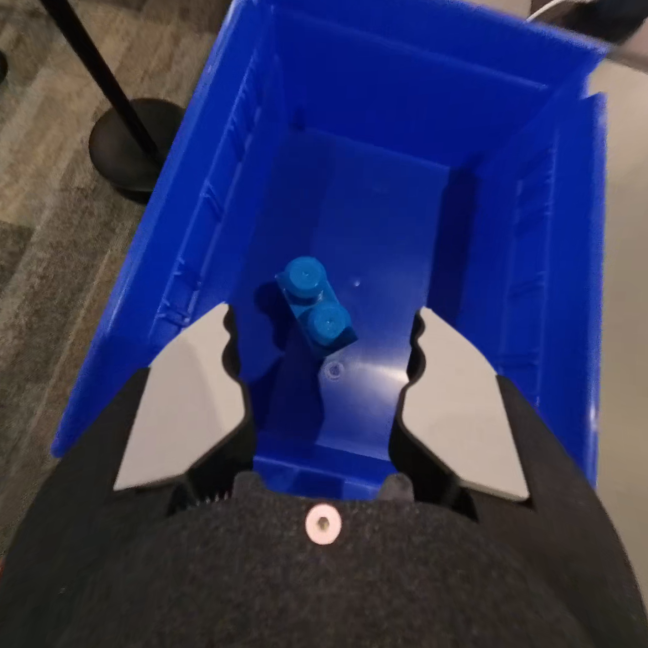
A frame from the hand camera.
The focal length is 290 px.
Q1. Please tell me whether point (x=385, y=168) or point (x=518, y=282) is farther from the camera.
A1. point (x=385, y=168)

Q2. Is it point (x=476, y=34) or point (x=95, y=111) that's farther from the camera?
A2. point (x=95, y=111)

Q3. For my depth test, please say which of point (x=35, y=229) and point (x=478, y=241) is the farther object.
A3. point (x=35, y=229)

